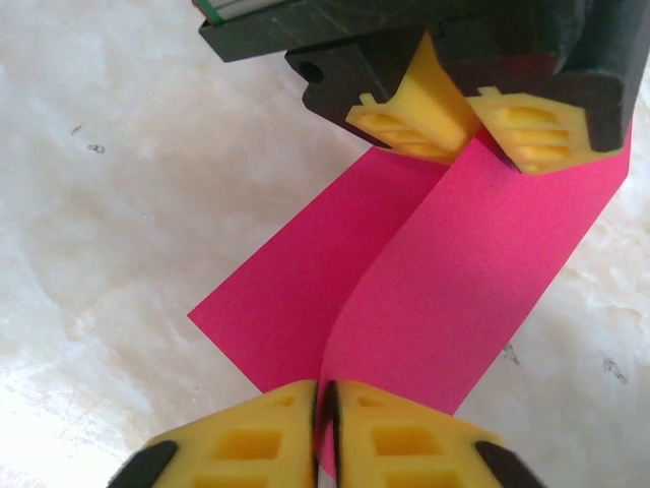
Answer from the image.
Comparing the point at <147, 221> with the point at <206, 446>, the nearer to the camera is the point at <206, 446>.
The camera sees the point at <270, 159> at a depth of 15.9 cm.
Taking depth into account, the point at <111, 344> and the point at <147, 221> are 4.4 cm apart.
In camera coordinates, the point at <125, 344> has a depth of 13.5 cm.
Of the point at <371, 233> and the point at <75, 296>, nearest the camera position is the point at <75, 296>.
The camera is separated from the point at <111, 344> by 13.4 cm.
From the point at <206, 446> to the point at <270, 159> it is 11.8 cm.
